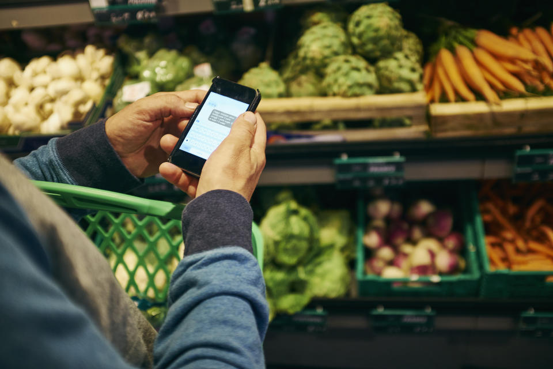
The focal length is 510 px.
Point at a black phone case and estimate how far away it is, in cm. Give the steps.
Position in the image: (195, 115)
Endpoints: (167, 159), (257, 89)
Size in pixels = sqrt((257 - 167)^2 + (159 - 89)^2) = 114 px
Real size: about 12.7 cm
Distance = focal length * real size / size in pixels = 510 * 12.7 / 114 = 56.8 cm
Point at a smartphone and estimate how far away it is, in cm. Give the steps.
Position in the image: (212, 123)
Endpoints: (179, 166), (241, 85)
Size in pixels = sqrt((241 - 179)^2 + (166 - 85)^2) = 102 px
Real size: about 11.3 cm
Distance = focal length * real size / size in pixels = 510 * 11.3 / 102 = 56.5 cm
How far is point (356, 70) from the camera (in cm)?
75.1
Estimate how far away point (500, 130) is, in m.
0.695
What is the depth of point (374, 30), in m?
0.778
